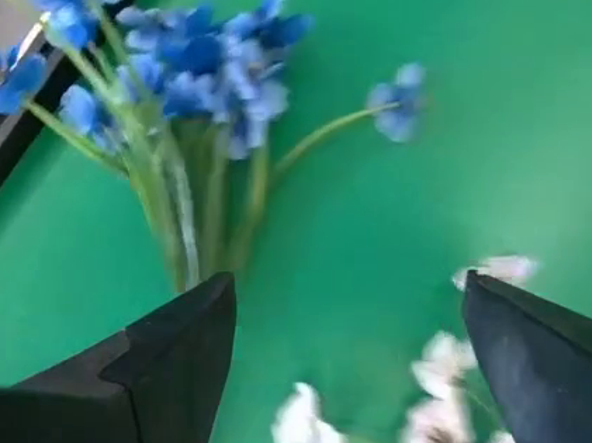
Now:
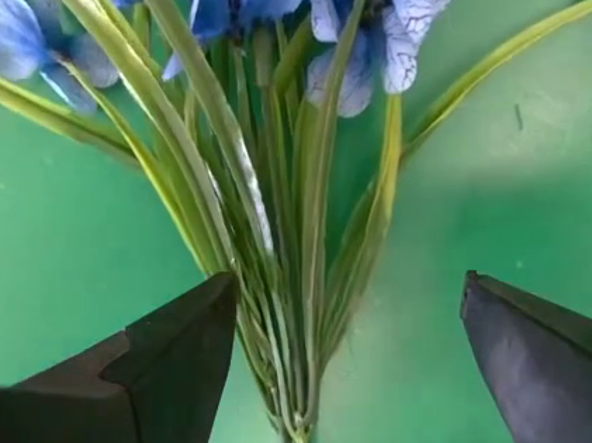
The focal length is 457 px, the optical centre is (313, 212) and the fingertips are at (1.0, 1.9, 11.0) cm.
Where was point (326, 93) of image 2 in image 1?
[223, 147]
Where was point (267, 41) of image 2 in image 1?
[198, 121]
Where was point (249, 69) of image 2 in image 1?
[190, 133]
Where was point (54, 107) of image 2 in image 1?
[95, 151]
